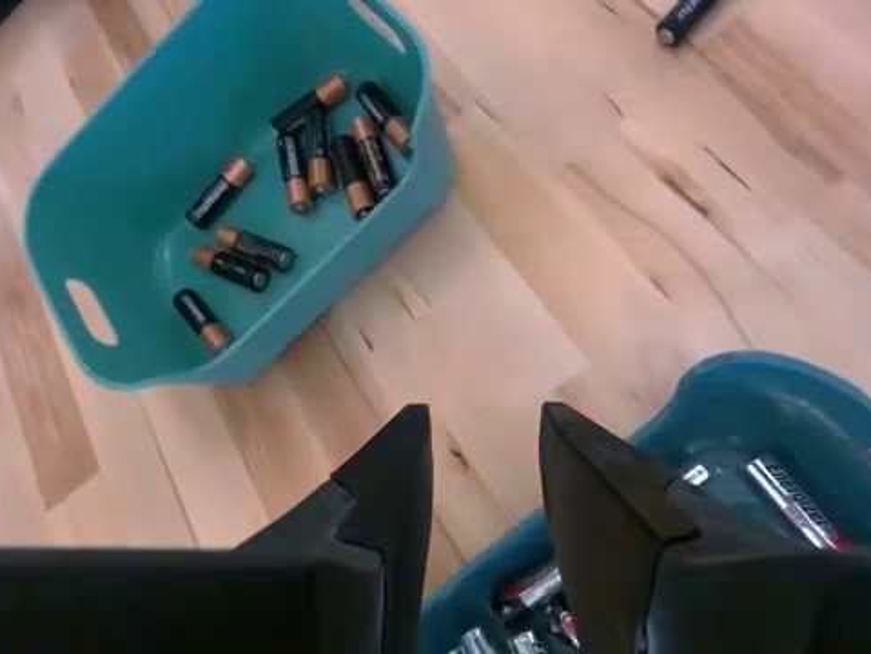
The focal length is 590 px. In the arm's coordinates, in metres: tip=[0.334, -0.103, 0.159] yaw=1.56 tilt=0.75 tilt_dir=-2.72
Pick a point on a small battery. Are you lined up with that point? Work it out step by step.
Small battery: pixel (766, 471)
Spot straight below the gripper: (588, 486)
Gap right in the image ≈ 0.066 m
Gap up in the image ≈ 0.003 m
Image right, in the arm's axes = (cos(yaw), sin(yaw)) = (cos(1.56), sin(1.56)) = (0.011, 1.000)
Image up, in the arm's axes = (-sin(yaw), cos(yaw)) = (-1.000, 0.011)
Move = gap right × image right + gap up × image up = 0.066 × (0.011, 1.000) + 0.003 × (-1.000, 0.011) = (-0.002, 0.066) m
Goal = tip + move = (0.334, -0.103) + (-0.002, 0.066) = (0.332, -0.037) m
Length of the move = √((-0.002)² + 0.066²) = 0.066 m
Lined up (within 0.02 m)? 0.066 ≥ 0.02, so no
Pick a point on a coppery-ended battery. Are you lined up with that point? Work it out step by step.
Coppery-ended battery: pixel (225, 188)
Spot straight below the gripper: (588, 486)
Gap right in the image ≈ -0.190 m
Gap up in the image ≈ 0.170 m
Image right, in the arm's axes = (cos(yaw), sin(yaw)) = (cos(1.56), sin(1.56)) = (0.011, 1.000)
Image up, in the arm's axes = (-sin(yaw), cos(yaw)) = (-1.000, 0.011)
Move = gap right × image right + gap up × image up = -0.190 × (0.011, 1.000) + 0.170 × (-1.000, 0.011) = (-0.172, -0.188) m
Goal = tip + move = (0.334, -0.103) + (-0.172, -0.188) = (0.162, -0.291) m
Length of the move = √((-0.172)² + (-0.188)²) = 0.255 m
Lined up (within 0.02 m)? 0.255 ≥ 0.02, so no
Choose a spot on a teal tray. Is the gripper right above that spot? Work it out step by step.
Teal tray: pixel (249, 51)
Spot straight below the gripper: (588, 486)
Gap right in the image ≈ -0.151 m
Gap up in the image ≈ 0.223 m
Image right, in the arm's axes = (cos(yaw), sin(yaw)) = (cos(1.56), sin(1.56)) = (0.011, 1.000)
Image up, in the arm's axes = (-sin(yaw), cos(yaw)) = (-1.000, 0.011)
Move = gap right × image right + gap up × image up = -0.151 × (0.011, 1.000) + 0.223 × (-1.000, 0.011) = (-0.225, -0.149) m
Goal = tip + move = (0.334, -0.103) + (-0.225, -0.149) = (0.109, -0.252) m
Length of the move = √((-0.225)² + (-0.149)²) = 0.270 m
Lined up (within 0.02 m)? 0.270 ≥ 0.02, so no
